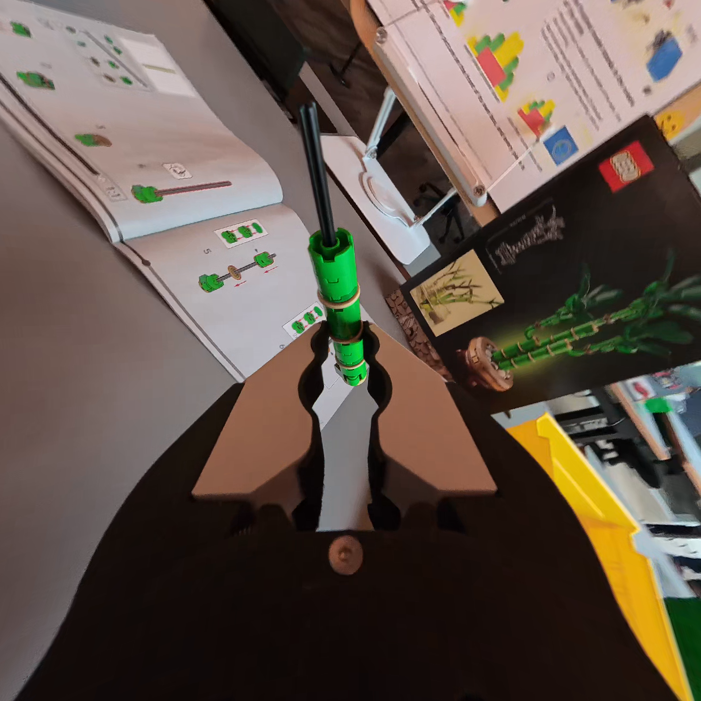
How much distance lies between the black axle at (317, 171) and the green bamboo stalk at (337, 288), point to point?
Measured in 3D, the distance from the black axle at (317, 171) to the green bamboo stalk at (337, 288) is 39 millimetres.
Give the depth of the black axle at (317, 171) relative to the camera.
The estimated depth of the black axle at (317, 171) from the camera is 79 millimetres.
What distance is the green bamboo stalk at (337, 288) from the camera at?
Along the camera's viewing axis, the green bamboo stalk at (337, 288) is 109 millimetres out.
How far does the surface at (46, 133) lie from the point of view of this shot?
The range from the camera to the surface at (46, 133) is 191 millimetres.
